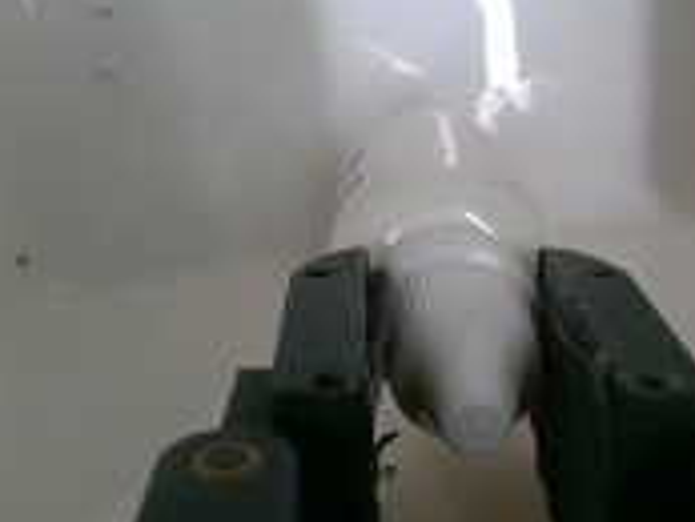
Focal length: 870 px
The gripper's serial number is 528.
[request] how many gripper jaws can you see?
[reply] Two
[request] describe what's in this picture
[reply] A white plastic bottle with a ribbed, tapered cap sits between two dark gripper jaws, against a glossy white surface.
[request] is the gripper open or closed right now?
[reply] Partly open, around a bottle
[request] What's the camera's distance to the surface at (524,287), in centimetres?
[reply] About 10.9 cm.
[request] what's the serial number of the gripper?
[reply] The gripper's serial number is 528.
